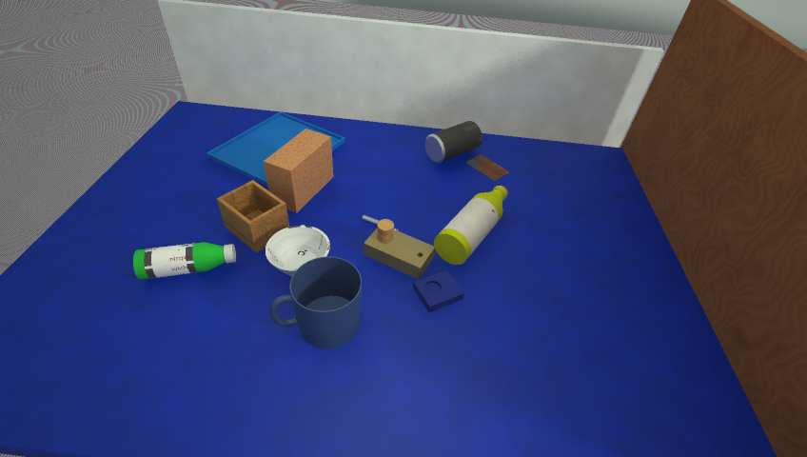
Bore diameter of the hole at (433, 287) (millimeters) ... 27mm
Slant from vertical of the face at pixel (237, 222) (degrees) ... 1 degree
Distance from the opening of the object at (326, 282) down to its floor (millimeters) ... 86mm
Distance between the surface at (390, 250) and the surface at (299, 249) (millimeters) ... 159mm
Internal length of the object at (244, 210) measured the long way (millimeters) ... 80mm
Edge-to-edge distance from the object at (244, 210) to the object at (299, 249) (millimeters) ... 26mm
